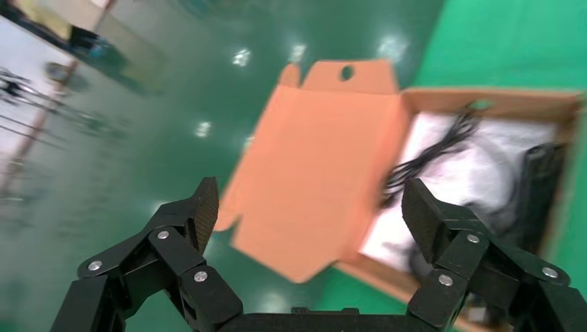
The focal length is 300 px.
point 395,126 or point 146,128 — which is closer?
point 395,126

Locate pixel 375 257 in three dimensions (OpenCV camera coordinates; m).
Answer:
(0.096, 0.104, 0.355)

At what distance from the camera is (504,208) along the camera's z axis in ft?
0.981

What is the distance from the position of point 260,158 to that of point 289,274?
188 millimetres

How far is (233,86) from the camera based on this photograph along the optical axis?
635 mm

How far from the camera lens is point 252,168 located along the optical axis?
484 mm

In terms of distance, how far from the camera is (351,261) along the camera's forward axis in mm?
356

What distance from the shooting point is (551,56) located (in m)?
0.338

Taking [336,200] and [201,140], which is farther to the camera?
[201,140]

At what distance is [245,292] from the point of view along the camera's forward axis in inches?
16.33

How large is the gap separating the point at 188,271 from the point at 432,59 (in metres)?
0.437

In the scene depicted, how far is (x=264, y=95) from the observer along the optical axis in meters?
0.568

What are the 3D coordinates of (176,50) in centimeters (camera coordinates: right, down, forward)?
(-33.6, -34.0, 85.7)

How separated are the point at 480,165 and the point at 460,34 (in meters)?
0.201

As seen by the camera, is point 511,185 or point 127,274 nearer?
point 127,274

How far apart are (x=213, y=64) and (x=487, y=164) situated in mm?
613

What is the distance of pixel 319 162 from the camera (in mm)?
419

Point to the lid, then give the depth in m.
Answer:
[318, 160], 0.420 m
